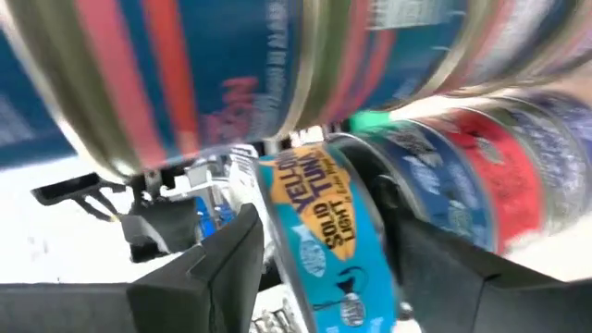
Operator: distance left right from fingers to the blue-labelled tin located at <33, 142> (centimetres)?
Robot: left: 5.9 cm
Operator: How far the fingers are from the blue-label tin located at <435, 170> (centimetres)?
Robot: approximately 4.2 cm
